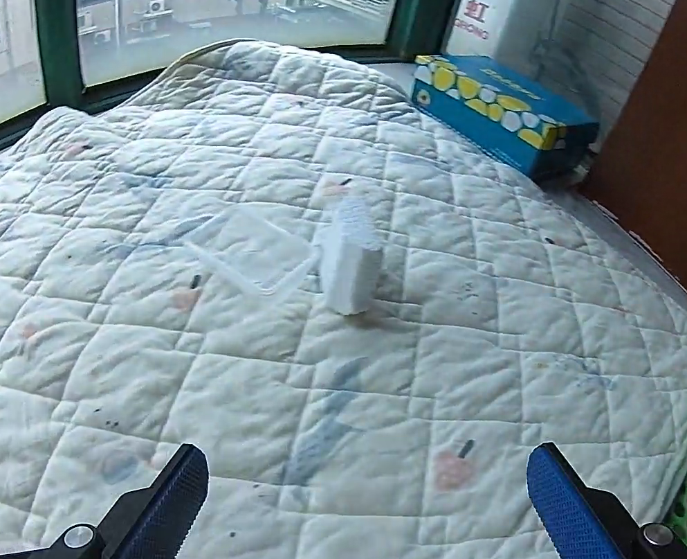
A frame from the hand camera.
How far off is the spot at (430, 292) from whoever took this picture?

Its depth is about 32.2 cm.

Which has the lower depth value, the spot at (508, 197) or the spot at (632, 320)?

The spot at (632, 320) is closer to the camera.

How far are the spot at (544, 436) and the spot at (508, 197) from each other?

Around 27.5 cm.

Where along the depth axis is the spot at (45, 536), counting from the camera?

16.1 cm.

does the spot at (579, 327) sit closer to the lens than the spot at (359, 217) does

no

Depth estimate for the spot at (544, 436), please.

Depth: 25.1 cm.

